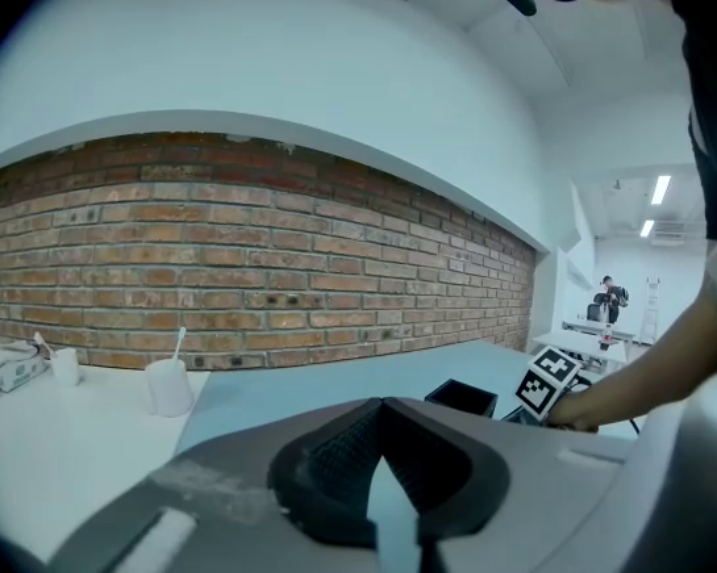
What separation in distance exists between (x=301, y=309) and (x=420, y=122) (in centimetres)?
72.0

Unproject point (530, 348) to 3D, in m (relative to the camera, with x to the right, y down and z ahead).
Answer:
(1.378, 0.495, 1.226)

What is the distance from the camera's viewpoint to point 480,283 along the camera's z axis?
0.918 meters

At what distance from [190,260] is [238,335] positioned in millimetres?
238

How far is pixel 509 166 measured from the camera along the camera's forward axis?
0.795m

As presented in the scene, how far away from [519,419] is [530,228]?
3.923 ft

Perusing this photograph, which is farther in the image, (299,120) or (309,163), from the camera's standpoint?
(309,163)

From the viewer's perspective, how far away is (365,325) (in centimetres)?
65.4

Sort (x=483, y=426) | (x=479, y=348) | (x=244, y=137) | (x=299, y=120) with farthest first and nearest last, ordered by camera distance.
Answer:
(x=479, y=348)
(x=244, y=137)
(x=299, y=120)
(x=483, y=426)

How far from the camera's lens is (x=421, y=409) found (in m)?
0.085

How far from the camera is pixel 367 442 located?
0.083 meters

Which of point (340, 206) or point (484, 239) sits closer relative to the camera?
point (340, 206)

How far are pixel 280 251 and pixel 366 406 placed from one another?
520 millimetres

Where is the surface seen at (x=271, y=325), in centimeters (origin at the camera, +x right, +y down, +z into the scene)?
(-24.6, 10.8, 53.3)

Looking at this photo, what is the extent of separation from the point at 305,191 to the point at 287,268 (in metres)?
0.236

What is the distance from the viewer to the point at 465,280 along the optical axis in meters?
0.859

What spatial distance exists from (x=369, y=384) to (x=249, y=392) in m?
0.297

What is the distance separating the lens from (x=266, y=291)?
52.4 centimetres

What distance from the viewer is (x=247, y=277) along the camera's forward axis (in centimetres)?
50.2

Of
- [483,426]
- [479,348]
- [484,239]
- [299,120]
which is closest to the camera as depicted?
[483,426]

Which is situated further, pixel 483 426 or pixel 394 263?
pixel 394 263

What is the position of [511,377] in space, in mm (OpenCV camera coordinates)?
(477, 286, 487)

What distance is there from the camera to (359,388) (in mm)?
465
